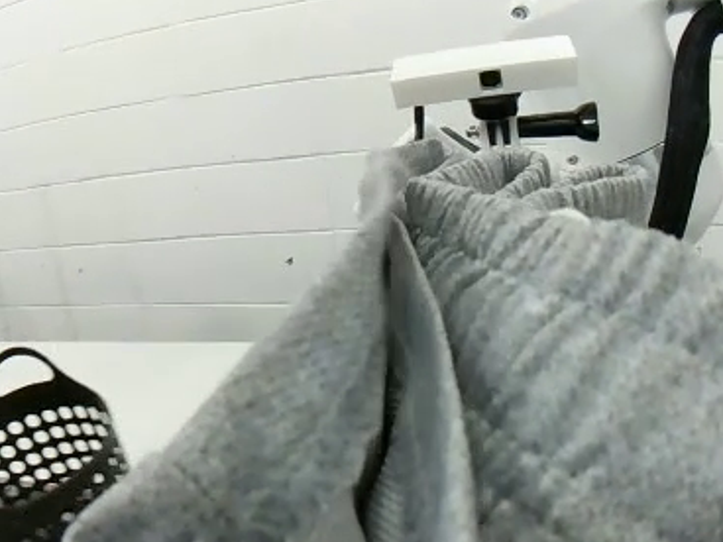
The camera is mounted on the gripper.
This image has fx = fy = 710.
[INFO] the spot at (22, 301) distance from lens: 205 centimetres
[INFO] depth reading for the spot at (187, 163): 182 centimetres
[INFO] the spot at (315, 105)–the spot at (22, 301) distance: 111 centimetres
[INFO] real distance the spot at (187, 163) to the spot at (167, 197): 11 centimetres
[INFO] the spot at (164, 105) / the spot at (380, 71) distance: 58 centimetres
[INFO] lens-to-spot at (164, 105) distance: 181 centimetres
